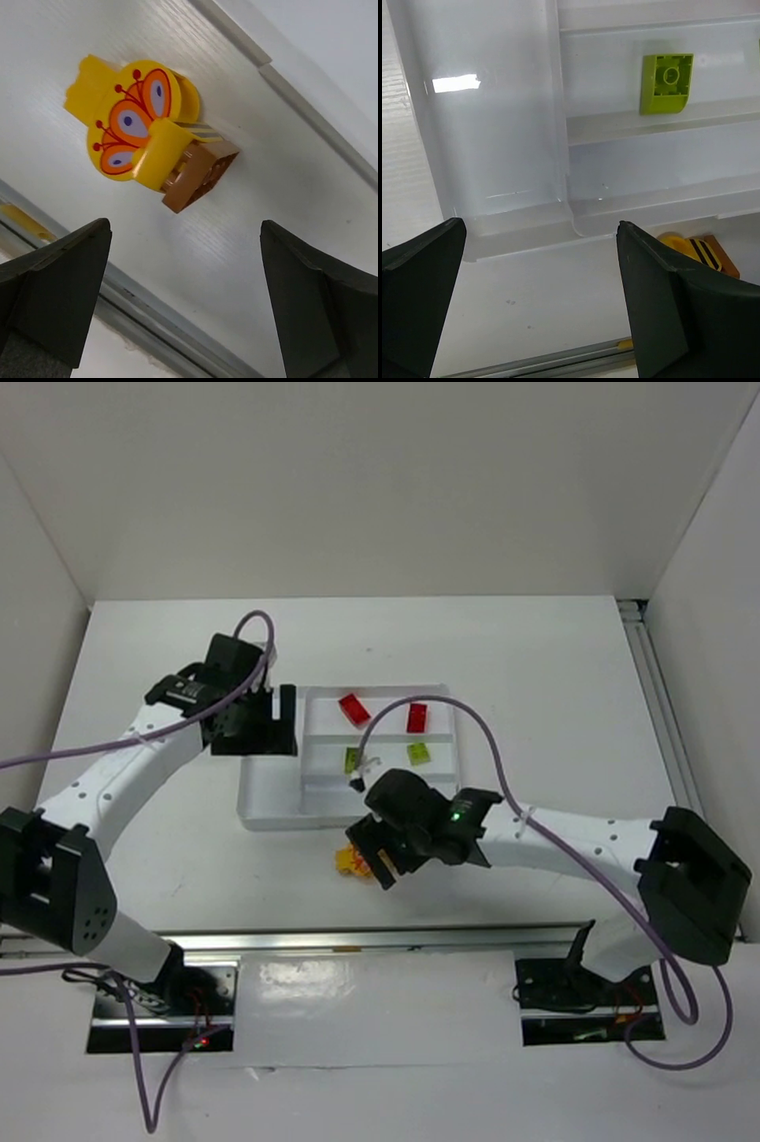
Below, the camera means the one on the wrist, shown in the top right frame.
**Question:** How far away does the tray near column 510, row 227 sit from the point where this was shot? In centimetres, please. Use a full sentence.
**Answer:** The camera sees the tray near column 510, row 227 at a depth of 28.4 centimetres.

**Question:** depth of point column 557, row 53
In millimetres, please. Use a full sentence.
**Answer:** Point column 557, row 53 lies at roughly 240 millimetres from the camera.

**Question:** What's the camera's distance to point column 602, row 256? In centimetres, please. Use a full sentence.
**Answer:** In camera coordinates, point column 602, row 256 has a depth of 32.2 centimetres.

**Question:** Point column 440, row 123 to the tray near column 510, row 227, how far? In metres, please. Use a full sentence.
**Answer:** The distance of point column 440, row 123 from the tray near column 510, row 227 is about 0.110 metres.

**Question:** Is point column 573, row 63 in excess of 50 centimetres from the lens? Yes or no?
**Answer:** No

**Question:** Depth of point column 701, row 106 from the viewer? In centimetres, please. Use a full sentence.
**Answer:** In camera coordinates, point column 701, row 106 has a depth of 28.6 centimetres.

